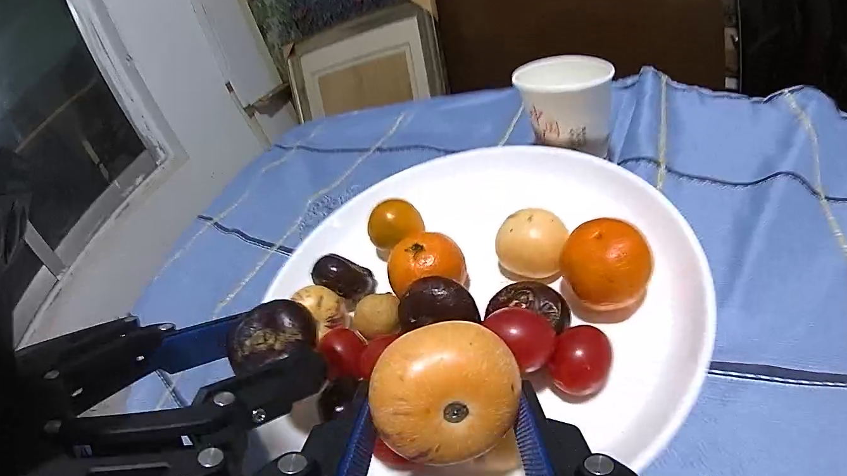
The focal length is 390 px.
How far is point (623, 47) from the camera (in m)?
0.826
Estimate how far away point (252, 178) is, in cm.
47.9
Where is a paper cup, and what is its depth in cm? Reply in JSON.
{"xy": [565, 90], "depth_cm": 21.8}
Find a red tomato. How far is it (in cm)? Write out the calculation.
Pixel: (583, 353)
Endpoints: (569, 394), (593, 326)
Span in pixels = √((593 − 569)² + (394 − 326)²) = 72 px
Physical span ≈ 3.0 cm
Distance = focal length × physical span ÷ span in pixels = 390 × 3.0 ÷ 72 = 16.2 cm
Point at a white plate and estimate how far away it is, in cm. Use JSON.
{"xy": [463, 196], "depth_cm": 28.0}
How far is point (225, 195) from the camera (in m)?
0.470
